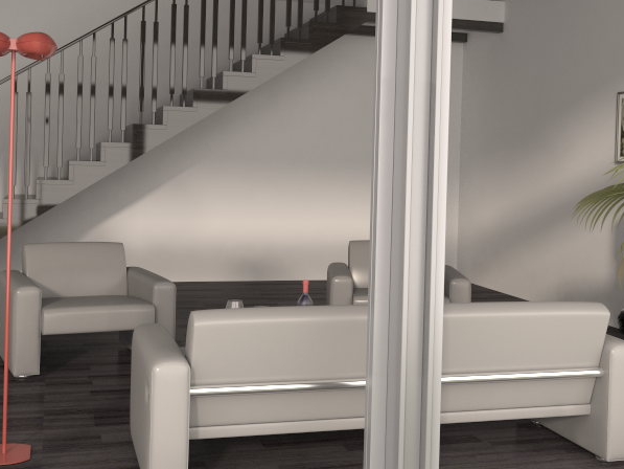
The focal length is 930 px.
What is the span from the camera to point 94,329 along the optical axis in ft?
17.9

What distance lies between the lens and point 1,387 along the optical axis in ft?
17.1

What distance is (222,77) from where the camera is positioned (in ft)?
28.7

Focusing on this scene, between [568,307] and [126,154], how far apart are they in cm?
548

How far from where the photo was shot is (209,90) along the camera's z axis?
28.5 ft

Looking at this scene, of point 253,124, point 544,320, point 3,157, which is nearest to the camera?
point 544,320

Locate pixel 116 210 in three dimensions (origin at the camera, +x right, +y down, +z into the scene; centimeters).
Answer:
(-199, -25, 953)

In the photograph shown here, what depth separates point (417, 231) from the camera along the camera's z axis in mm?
3188

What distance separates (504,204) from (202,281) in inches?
128

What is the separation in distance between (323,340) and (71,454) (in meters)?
1.27

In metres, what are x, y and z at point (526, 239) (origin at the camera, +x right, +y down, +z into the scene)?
(2.10, 0.05, 9.01)

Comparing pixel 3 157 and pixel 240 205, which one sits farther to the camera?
pixel 240 205

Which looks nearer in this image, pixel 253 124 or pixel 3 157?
pixel 3 157

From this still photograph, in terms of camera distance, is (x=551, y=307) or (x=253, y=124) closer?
(x=551, y=307)

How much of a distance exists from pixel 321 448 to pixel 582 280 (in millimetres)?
4480

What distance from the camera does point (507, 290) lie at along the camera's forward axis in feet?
30.8

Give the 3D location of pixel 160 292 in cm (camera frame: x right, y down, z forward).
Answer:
(-91, 35, 567)

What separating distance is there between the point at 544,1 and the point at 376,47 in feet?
19.5

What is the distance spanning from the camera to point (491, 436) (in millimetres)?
4478

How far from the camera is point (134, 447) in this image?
13.3ft

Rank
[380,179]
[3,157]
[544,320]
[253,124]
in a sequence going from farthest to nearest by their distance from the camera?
[253,124] > [3,157] > [544,320] > [380,179]

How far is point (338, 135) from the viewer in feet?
33.1

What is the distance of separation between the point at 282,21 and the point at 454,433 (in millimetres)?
6304
